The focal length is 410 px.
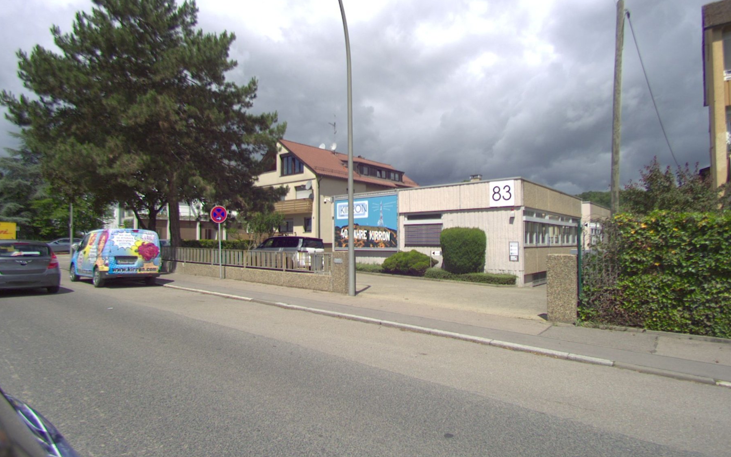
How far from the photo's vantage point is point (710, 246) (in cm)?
611

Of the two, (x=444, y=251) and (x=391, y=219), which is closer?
(x=444, y=251)

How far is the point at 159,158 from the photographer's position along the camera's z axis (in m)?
16.6

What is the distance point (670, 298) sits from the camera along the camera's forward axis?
6.37 metres

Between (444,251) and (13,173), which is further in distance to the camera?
(13,173)

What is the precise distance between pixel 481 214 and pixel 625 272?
13.5 m

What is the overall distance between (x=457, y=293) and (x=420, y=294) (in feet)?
5.46

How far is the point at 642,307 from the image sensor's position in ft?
21.6

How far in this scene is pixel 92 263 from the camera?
13206 millimetres

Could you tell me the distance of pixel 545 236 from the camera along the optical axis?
72.8ft

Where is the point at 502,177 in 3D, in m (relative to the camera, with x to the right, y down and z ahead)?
(6.59, -2.39, 19.48)

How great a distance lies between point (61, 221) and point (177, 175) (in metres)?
33.4

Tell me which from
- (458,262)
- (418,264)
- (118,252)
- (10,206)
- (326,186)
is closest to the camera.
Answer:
(118,252)

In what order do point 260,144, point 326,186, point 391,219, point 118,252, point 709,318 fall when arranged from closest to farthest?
point 709,318
point 118,252
point 260,144
point 391,219
point 326,186

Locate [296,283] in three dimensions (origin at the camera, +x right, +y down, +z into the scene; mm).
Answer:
(-2057, 1616, 12158)

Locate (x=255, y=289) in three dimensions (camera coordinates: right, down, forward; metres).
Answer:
(-3.20, 1.72, 11.90)

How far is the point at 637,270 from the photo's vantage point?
678 cm

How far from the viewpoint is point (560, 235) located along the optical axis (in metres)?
24.3

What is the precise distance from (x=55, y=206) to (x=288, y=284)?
4060cm

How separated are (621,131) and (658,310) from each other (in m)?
4.31

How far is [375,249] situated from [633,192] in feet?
44.1

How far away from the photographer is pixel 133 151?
52.7 ft

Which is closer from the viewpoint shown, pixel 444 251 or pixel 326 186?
pixel 444 251
